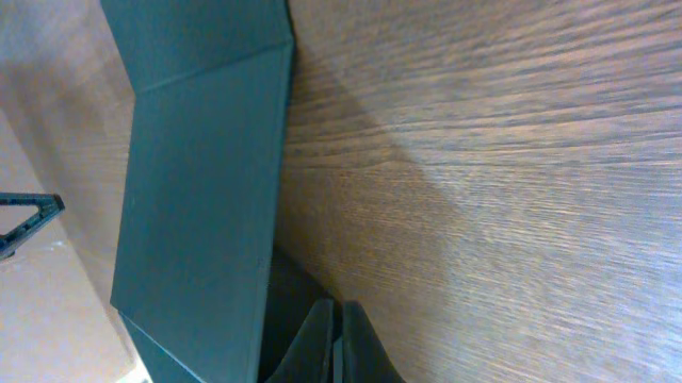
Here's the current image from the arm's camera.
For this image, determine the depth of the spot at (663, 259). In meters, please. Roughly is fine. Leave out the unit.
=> 0.11
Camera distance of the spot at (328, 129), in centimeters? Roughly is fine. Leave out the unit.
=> 18
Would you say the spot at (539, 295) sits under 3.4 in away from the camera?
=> no
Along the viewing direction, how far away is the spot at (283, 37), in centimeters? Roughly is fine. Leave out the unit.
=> 17
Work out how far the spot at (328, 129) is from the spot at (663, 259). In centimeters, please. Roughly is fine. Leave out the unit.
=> 14
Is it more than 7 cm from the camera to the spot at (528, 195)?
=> yes
